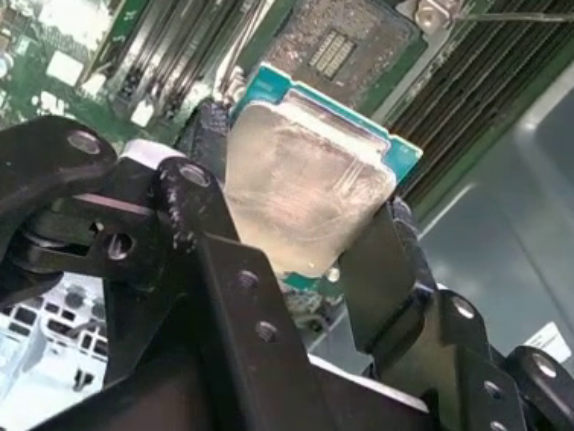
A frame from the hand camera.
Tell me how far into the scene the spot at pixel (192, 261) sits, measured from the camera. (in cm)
8.9
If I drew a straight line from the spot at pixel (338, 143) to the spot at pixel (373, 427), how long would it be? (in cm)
7.2
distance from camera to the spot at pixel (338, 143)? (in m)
0.140
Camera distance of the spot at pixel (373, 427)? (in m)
0.083
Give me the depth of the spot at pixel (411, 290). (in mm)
126
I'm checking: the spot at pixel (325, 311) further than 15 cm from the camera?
Yep.
